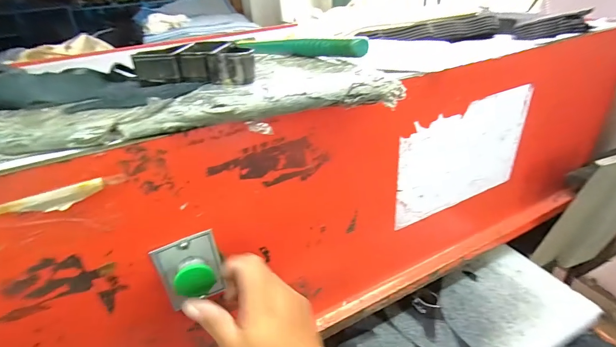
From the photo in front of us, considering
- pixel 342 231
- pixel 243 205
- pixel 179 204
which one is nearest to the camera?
pixel 179 204

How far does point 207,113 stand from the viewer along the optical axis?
0.931 feet

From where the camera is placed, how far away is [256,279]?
297 millimetres

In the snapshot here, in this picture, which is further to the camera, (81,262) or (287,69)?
(287,69)

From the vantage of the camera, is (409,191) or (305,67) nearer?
(305,67)

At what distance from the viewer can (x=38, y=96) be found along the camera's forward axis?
325 millimetres

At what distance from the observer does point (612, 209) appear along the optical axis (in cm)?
63.7

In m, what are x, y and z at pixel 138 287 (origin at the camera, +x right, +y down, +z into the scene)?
(-0.171, 0.114, 0.337)

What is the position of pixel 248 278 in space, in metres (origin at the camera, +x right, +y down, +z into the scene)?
(-0.053, 0.093, 0.296)

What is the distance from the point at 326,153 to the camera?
1.230 feet

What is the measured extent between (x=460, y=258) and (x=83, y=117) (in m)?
0.569

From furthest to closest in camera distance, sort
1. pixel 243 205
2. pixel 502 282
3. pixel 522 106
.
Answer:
pixel 502 282 > pixel 522 106 > pixel 243 205

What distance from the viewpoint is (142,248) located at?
12.75 inches

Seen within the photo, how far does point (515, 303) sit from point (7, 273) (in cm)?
68.4

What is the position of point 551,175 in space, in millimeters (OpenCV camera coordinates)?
(476, 5, 655)

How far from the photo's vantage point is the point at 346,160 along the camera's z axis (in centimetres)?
39.4

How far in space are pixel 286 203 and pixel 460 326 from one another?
14.77 inches

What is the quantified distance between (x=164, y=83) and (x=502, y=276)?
0.643m

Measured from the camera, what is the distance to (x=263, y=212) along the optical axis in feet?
1.225

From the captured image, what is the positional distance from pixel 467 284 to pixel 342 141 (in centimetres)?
41.7

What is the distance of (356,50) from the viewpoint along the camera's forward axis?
0.386 m

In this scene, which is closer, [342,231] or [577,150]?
[342,231]

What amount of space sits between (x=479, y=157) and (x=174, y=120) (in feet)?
1.438
